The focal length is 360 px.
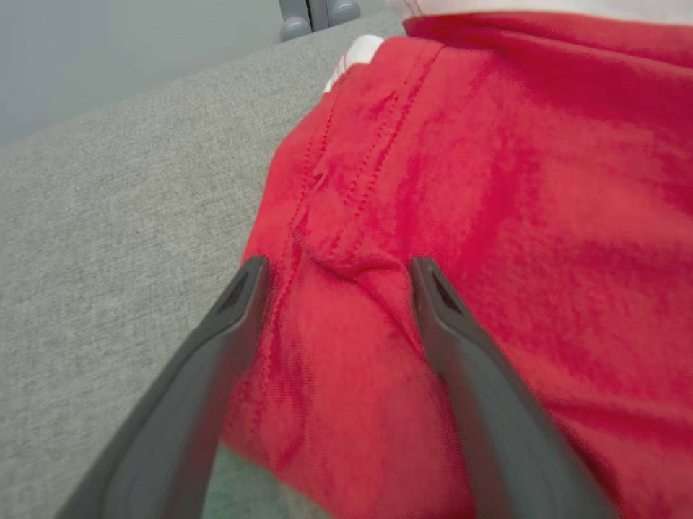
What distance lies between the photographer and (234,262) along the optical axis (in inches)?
4.30

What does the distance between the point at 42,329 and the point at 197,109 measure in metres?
0.110

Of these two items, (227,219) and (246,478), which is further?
(227,219)

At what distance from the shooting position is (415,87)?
11.9 cm

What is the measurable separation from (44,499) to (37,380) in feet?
0.110

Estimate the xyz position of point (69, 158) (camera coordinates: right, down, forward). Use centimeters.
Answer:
(-12.9, -4.7, 15.3)

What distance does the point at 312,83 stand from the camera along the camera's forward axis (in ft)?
0.504

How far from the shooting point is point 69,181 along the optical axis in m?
0.142

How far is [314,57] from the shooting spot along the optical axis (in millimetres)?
167

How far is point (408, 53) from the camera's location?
123 millimetres

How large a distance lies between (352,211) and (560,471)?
0.076 metres

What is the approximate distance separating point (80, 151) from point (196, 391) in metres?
0.153

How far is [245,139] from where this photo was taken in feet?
0.453

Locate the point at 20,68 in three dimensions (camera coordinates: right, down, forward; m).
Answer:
(-0.354, -0.209, 0.341)

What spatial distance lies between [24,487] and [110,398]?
0.101 feet

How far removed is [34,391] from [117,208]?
0.067m

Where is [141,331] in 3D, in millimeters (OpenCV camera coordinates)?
(-61, 21, 102)

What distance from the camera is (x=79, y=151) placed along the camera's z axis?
0.154m

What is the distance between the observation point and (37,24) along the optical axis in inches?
12.48
